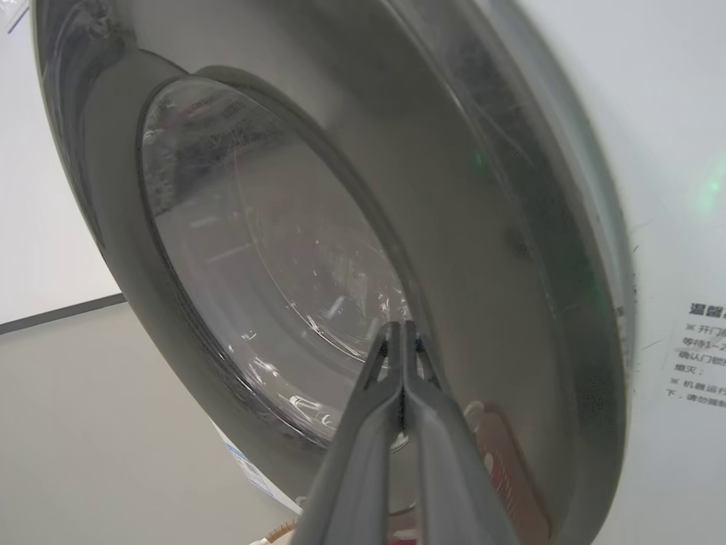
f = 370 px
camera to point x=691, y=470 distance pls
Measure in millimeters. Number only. 174
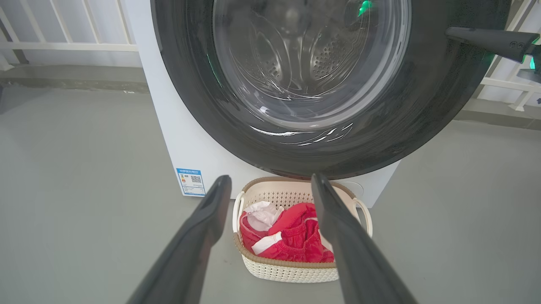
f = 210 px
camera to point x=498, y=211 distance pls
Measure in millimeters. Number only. 737
